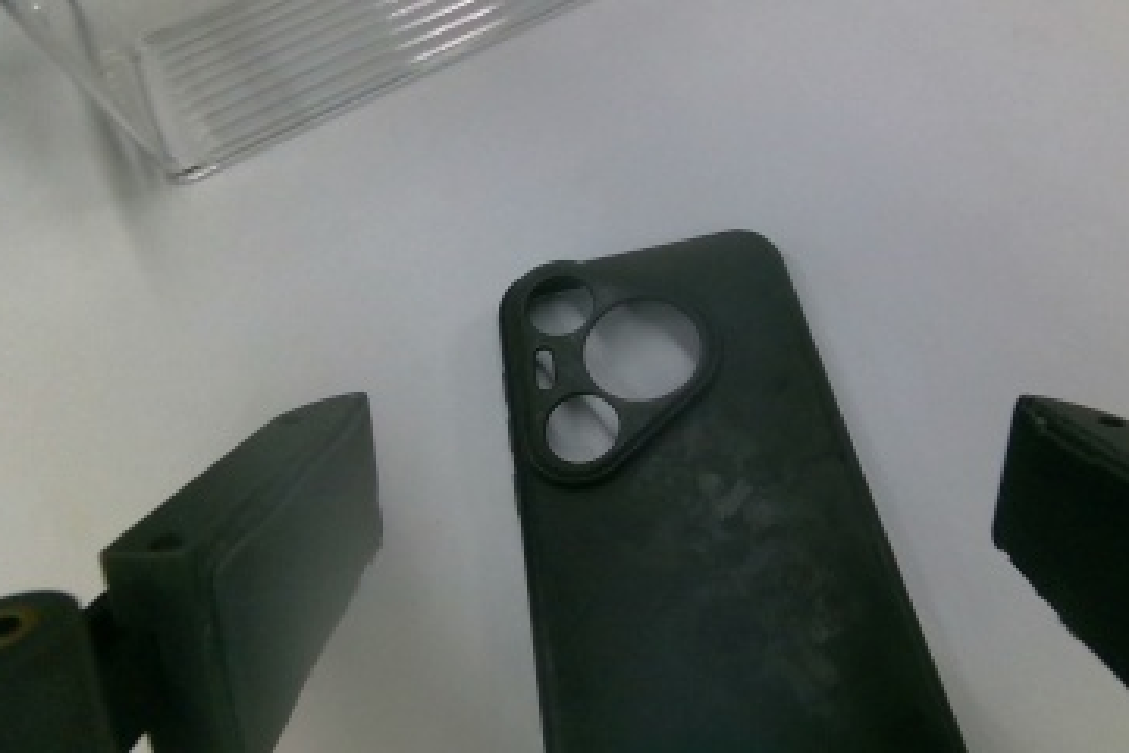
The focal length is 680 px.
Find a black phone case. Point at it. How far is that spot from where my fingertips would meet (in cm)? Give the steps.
Where the fingertips would meet: at (676, 415), depth ≈ 11.2 cm
Black phone case: at (729, 635), depth ≈ 13.5 cm
Forward = object depth - fingertip depth = 13.5 - 11.2 = 2.3 cm
Right of the fingertips ≈ 1.2 cm
Down from the fingertips ≈ 4.5 cm
Total distance = √(forward² + right² + down²) = √(2.3² + 1.2² + 4.5²) = 5.2 cm
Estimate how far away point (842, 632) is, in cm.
13.3
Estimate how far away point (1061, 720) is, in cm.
13.2
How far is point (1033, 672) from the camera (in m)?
0.14
